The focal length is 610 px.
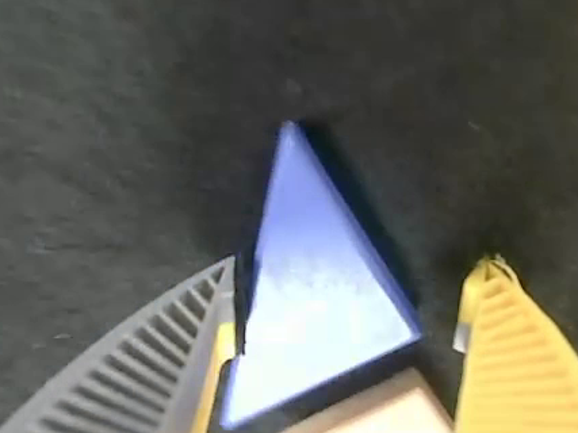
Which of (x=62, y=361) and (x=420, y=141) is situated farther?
(x=62, y=361)

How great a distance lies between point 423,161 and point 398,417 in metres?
0.050

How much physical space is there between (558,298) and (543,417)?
1.42 inches

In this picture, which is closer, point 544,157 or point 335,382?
point 544,157

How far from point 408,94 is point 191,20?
0.129 feet

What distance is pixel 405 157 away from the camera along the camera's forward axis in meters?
0.110

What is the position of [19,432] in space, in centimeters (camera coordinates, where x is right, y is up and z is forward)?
(-3.5, -2.8, 8.1)

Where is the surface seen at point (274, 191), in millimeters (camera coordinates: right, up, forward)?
(-3, 4, 110)

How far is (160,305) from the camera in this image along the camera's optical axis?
108 millimetres

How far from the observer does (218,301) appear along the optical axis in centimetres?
11.0

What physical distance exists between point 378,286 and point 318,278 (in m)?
0.011

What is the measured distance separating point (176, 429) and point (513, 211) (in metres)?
0.068

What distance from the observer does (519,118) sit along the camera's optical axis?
10.5cm

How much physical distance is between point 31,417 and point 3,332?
56 millimetres

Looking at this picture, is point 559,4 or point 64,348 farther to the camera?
point 64,348

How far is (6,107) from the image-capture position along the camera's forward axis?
0.372 ft

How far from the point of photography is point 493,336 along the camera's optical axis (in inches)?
4.07

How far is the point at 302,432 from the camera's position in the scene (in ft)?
0.429

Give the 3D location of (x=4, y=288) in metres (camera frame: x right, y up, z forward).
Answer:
(-0.060, -0.015, 0.129)

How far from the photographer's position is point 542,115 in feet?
0.344

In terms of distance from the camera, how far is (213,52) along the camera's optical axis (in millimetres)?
106
